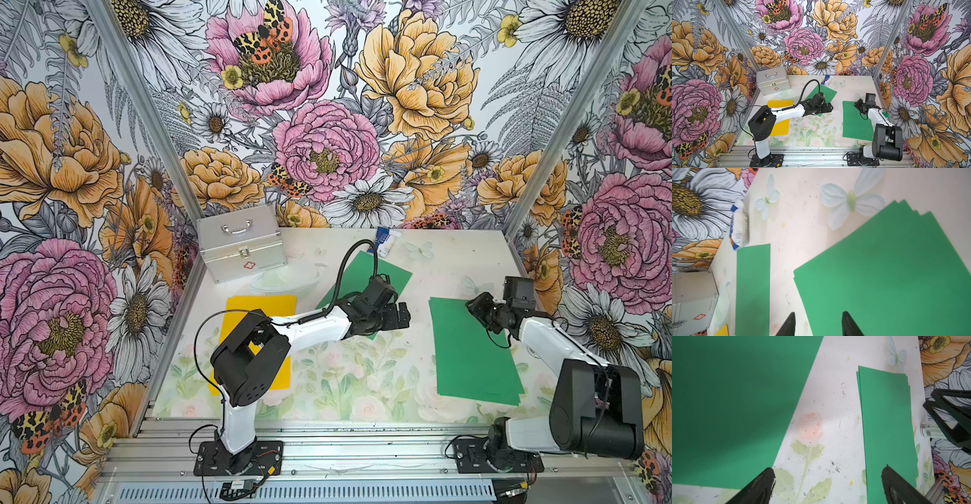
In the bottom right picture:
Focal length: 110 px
**Measure how far the lone green sheet seen at [741, 391] is from the gripper's fingertips. [inches] Roughly is fine.**
5 inches.

